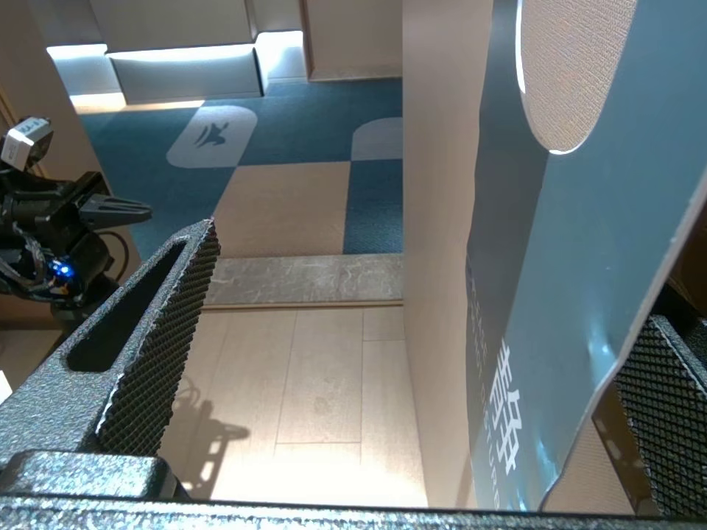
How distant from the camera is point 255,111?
2710 mm

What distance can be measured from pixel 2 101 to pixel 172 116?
184.4 cm

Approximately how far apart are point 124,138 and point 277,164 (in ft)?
3.38

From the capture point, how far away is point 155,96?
2.91 m

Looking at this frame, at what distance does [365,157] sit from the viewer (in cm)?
213.0

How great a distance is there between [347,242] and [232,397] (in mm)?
665

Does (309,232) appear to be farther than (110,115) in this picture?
No

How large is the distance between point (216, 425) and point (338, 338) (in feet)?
1.26

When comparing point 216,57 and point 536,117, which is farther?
point 216,57

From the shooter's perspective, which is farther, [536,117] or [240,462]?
[240,462]

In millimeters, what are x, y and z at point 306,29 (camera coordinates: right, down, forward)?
(-285, -1435, 2881)

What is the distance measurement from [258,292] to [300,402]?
1.410ft

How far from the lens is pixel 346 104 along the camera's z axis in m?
2.66

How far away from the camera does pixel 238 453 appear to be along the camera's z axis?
1.08m

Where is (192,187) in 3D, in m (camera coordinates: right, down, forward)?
(-0.698, -0.337, 2.059)

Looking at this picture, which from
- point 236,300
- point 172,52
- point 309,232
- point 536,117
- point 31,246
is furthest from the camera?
point 172,52

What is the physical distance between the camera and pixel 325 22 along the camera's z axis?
289.6 cm

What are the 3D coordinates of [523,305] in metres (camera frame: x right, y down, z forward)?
(0.034, 0.008, 0.094)

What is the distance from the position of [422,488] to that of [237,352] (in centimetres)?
61.7

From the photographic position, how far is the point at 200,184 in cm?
207.6

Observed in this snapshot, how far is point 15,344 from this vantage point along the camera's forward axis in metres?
1.39

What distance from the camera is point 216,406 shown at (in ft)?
3.89

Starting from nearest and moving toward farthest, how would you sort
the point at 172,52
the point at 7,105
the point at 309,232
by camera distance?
the point at 7,105, the point at 309,232, the point at 172,52
